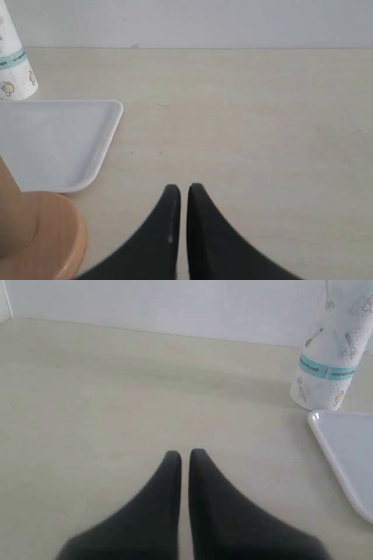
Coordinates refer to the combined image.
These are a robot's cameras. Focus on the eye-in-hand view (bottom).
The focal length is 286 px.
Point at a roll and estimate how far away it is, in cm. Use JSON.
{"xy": [328, 356], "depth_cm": 39.9}
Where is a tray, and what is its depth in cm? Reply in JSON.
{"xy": [350, 448], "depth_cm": 36.5}
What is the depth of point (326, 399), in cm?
42.5
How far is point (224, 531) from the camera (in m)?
0.060
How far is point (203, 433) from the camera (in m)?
0.373
